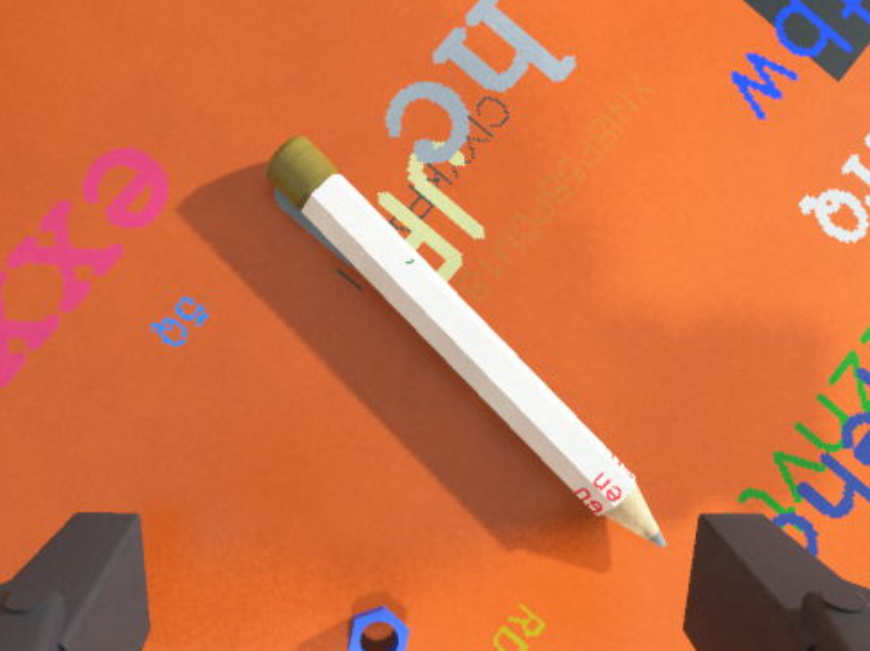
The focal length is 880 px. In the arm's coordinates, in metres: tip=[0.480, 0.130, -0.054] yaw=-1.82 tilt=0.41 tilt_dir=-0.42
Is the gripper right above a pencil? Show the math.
Pencil: at (459, 335)
Spot straight below the gripper: (397, 558)
Error right in the image ~ 0.010 m
Error up in the image ~ 0.039 m
Image right, in the arm's axes = (cos(yaw), sin(yaw)) = (cos(-1.82), sin(-1.82)) = (-0.247, -0.969)
Image up, in the arm's axes = (-sin(yaw), cos(yaw)) = (0.969, -0.247)
Move = error right * image right + error up * image up = 0.010 * (-0.247, -0.969) + 0.039 * (0.969, -0.247) = (0.035, -0.019) m
Goal = tip + move = (0.480, 0.130) + (0.035, -0.019) = (0.515, 0.111) m
Distance to move = sqrt(0.035**2 + (-0.019)**2) = 0.040 m
Lined up (within 0.02 m)? 0.040 >= 0.02, so no
